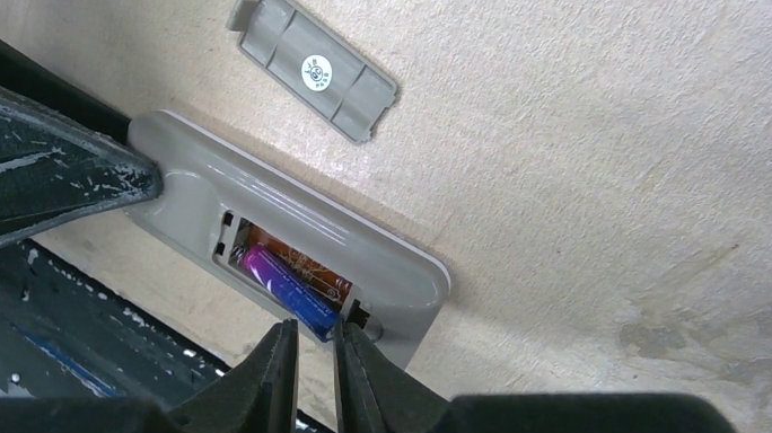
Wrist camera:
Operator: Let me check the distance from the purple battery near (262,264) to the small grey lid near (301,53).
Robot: Approx. 7 cm
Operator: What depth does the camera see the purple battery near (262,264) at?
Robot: Approx. 17 cm
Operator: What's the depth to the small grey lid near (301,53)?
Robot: Approx. 16 cm
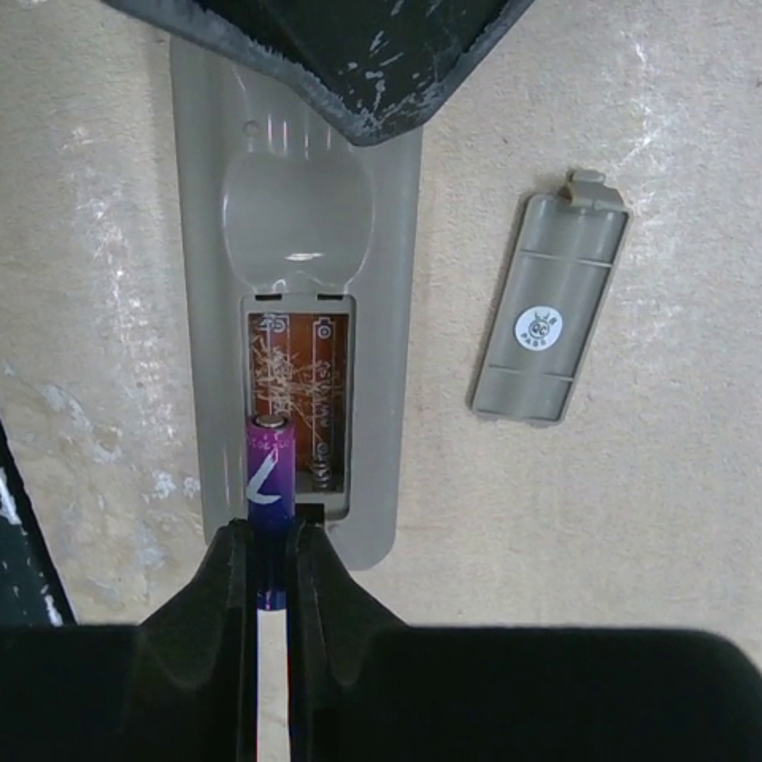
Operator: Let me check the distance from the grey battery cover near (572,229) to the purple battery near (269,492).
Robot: Approx. 9 cm
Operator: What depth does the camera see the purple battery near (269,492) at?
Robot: Approx. 14 cm
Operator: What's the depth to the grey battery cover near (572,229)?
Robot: Approx. 15 cm
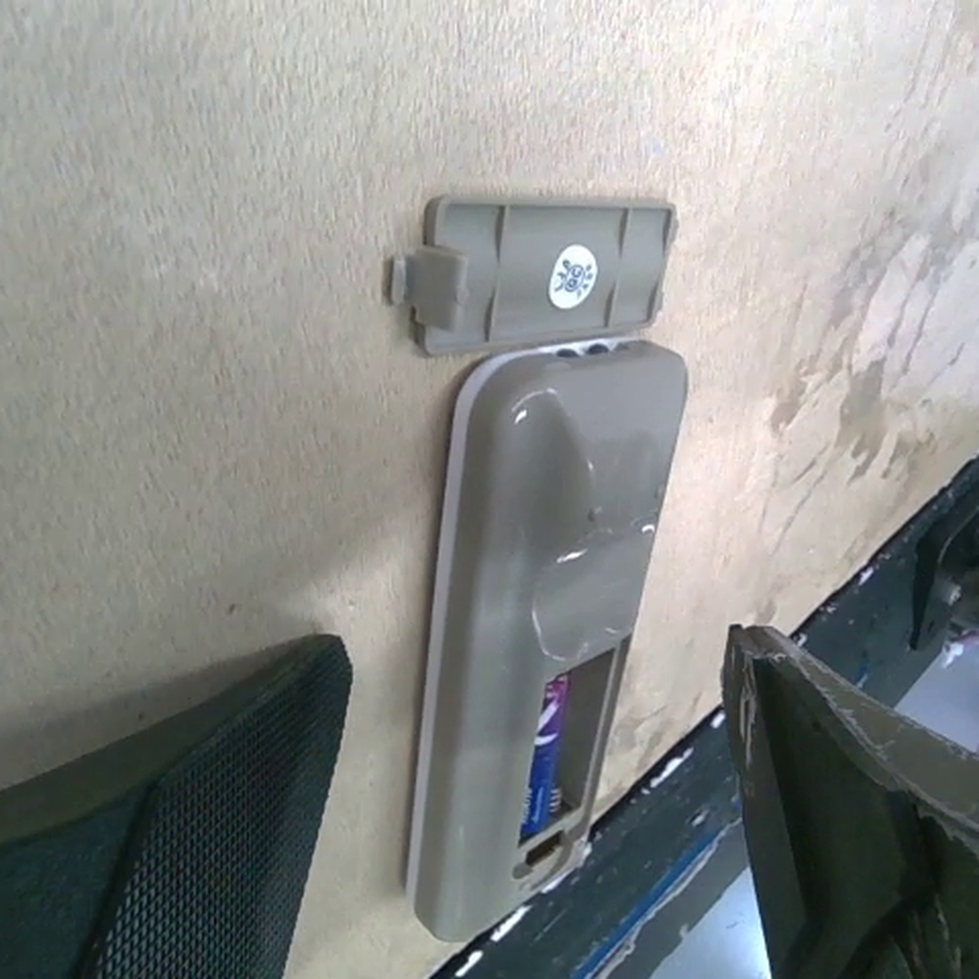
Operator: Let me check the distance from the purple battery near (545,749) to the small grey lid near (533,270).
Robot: Approx. 9 cm
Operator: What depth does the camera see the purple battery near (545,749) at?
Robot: Approx. 18 cm
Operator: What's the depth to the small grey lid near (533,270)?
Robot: Approx. 14 cm
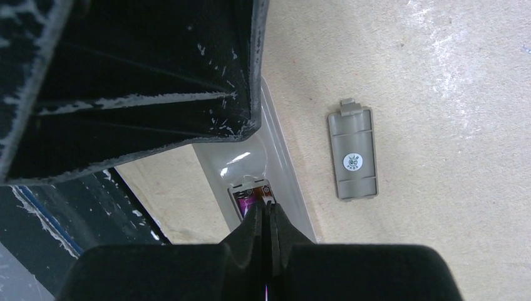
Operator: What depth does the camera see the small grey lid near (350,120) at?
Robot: Approx. 15 cm
